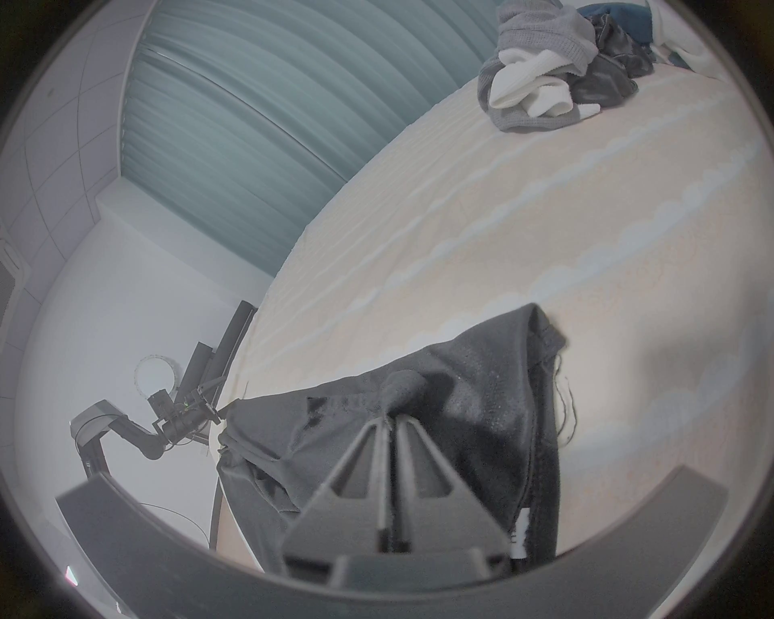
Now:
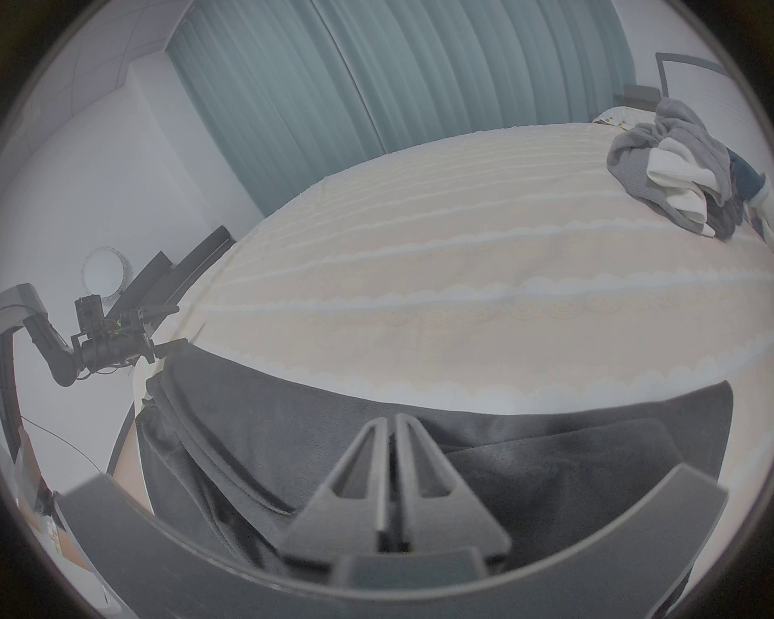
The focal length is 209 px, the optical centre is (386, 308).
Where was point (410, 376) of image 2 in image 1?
[332, 367]
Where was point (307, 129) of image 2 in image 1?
[276, 192]
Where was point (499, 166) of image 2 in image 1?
[406, 171]
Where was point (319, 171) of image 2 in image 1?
[302, 222]
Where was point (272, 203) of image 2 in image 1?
[277, 265]
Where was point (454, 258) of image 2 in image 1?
[359, 280]
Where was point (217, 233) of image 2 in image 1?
[241, 309]
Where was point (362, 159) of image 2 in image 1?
[333, 197]
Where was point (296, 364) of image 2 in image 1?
[292, 382]
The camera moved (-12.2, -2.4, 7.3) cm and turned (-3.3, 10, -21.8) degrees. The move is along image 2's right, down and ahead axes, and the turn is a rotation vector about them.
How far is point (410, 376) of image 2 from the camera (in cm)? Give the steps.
In image 1: (332, 367)
Lens distortion: small
With the camera's turn undone = (332, 367) rotated by (3.3, -10, 21.8) degrees = (275, 325)
Parallax in x = 275 - 410 = -135 px
Pixels from centre = 275 - 386 = -111 px
Depth = (focal length · move right - pixels from centre · move ahead) / parallax = (209 · (-12.2) - (-111) · 7.3) / (-135) = (-2549.8 - (-810.3)) / (-135) = -1739.5 / (-135) = 12.9 cm
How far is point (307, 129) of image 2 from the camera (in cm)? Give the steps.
In image 1: (276, 192)
Lens distortion: too large to triangulate
Depth by eye ≈ 121.9 cm
